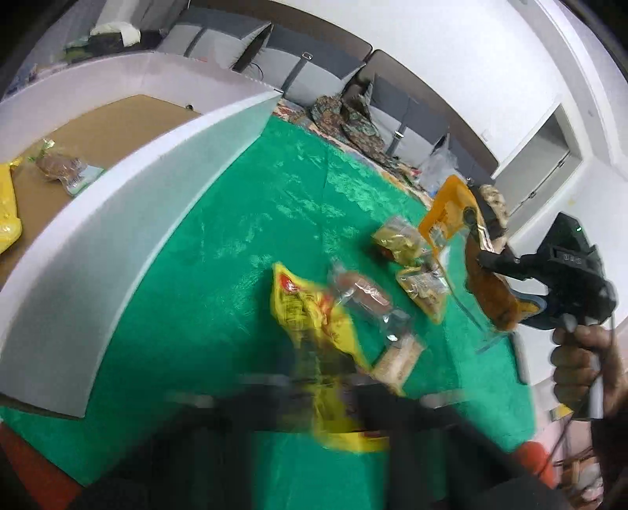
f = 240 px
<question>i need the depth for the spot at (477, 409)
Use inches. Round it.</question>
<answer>11 inches.</answer>
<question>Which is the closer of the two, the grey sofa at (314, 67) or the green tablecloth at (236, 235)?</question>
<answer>The green tablecloth.</answer>
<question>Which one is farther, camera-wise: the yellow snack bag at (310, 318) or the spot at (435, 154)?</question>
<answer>The spot at (435, 154).</answer>
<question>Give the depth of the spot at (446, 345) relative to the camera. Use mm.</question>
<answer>318 millimetres.</answer>
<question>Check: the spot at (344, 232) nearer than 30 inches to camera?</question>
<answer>Yes.</answer>
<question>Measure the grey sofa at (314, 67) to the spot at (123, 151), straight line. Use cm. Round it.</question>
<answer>118 centimetres.</answer>
